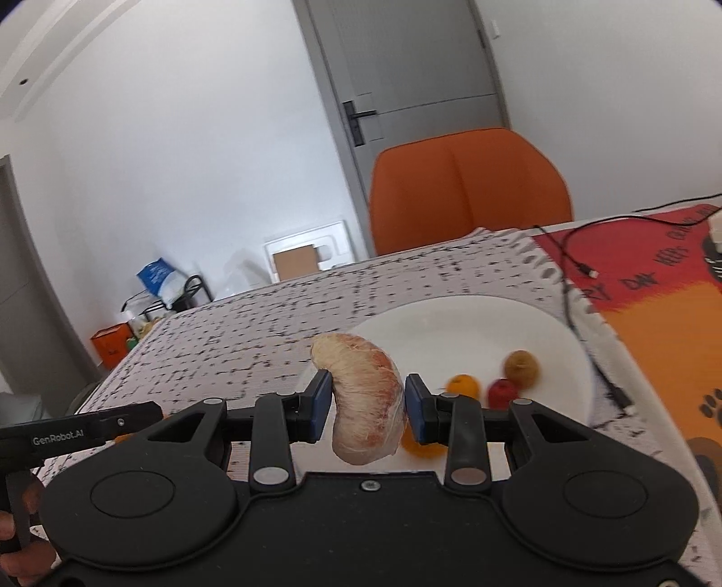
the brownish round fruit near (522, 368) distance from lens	209 millimetres.
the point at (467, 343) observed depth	270 millimetres.
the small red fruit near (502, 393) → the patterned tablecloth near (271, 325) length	311 millimetres.
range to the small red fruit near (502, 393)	201 millimetres.
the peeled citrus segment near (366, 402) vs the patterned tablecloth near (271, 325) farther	The patterned tablecloth.
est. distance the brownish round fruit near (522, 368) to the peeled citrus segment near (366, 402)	135 millimetres.
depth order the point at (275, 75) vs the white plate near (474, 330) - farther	The point at (275, 75).
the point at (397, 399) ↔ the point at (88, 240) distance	2652 millimetres.
